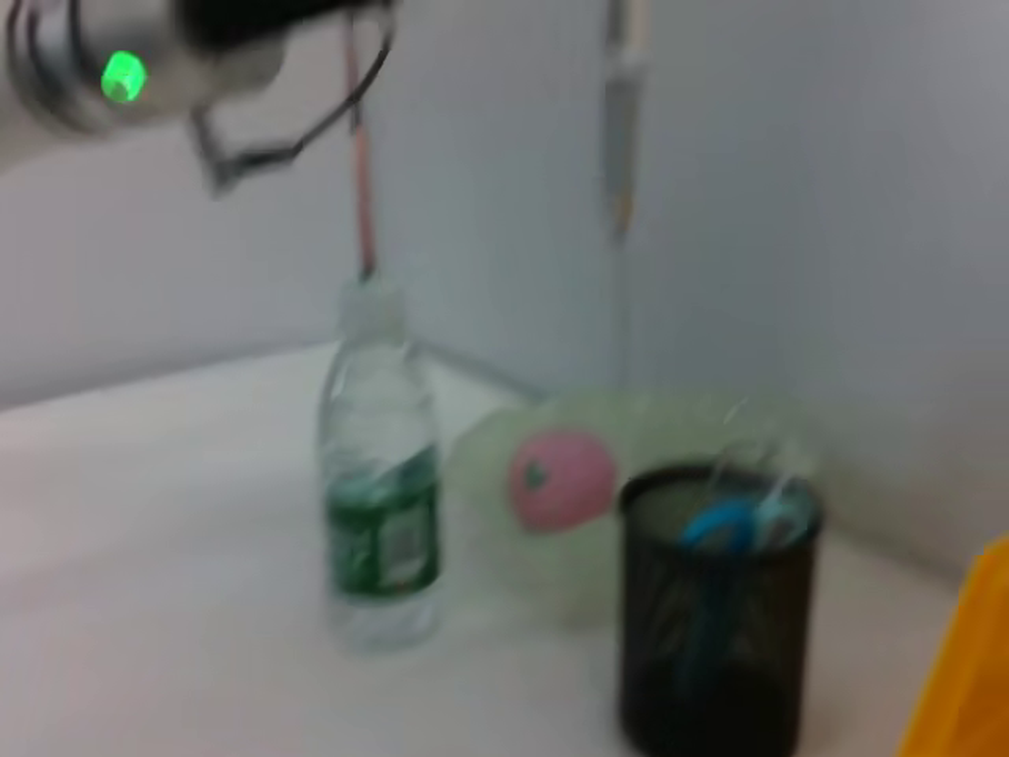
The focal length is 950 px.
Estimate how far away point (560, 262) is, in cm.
76.1
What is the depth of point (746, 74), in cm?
56.9
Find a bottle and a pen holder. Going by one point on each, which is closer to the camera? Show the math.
Bottle: at (376, 410), depth ≈ 44.9 cm
Pen holder: at (716, 622), depth ≈ 36.9 cm
Depths: 36.9 < 44.9
Closer: pen holder
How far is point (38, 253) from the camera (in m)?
0.85
